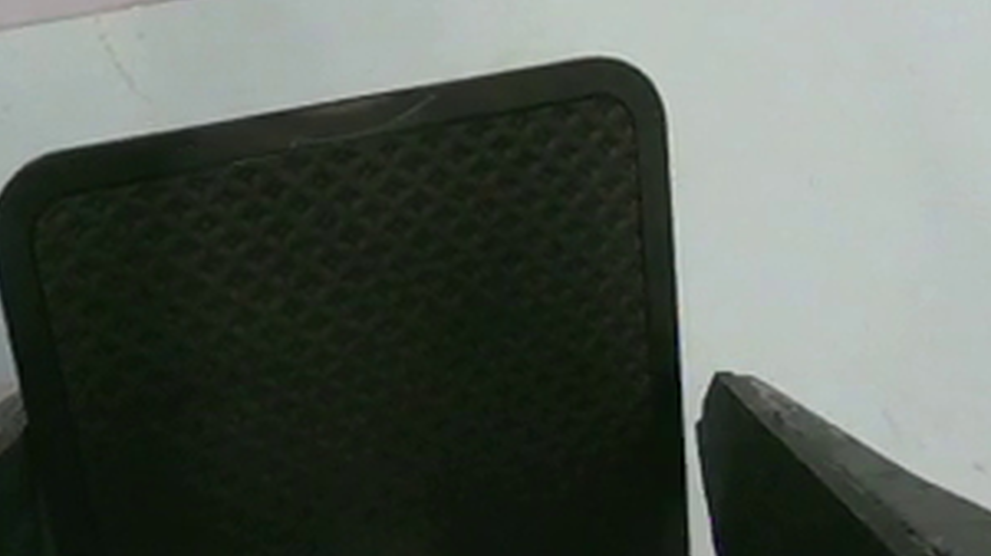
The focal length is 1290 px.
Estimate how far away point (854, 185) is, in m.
0.271
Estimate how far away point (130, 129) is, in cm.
26.9
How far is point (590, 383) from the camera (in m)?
0.141
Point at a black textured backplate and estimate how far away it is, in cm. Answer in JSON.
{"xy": [350, 350], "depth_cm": 13.3}
